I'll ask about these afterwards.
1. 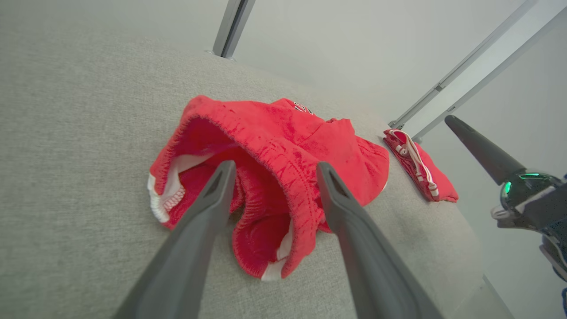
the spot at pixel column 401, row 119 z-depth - 1267 mm
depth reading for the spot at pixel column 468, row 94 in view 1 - 1024 mm
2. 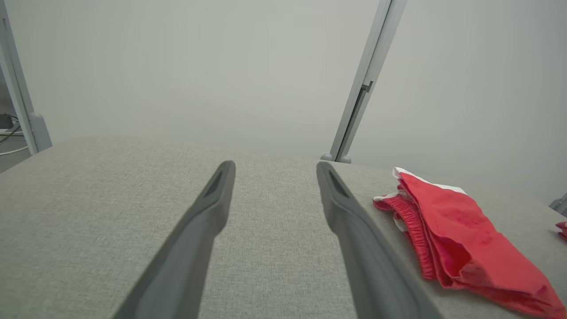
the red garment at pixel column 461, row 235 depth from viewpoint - 227 mm
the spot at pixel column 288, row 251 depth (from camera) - 235 mm
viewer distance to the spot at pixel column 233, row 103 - 678 mm
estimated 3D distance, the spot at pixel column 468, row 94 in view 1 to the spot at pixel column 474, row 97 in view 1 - 32 mm
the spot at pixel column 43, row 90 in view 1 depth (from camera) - 173 mm
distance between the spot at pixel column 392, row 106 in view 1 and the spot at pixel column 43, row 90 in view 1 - 1283 mm
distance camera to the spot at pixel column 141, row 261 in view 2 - 199 mm
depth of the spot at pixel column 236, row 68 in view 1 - 372 mm
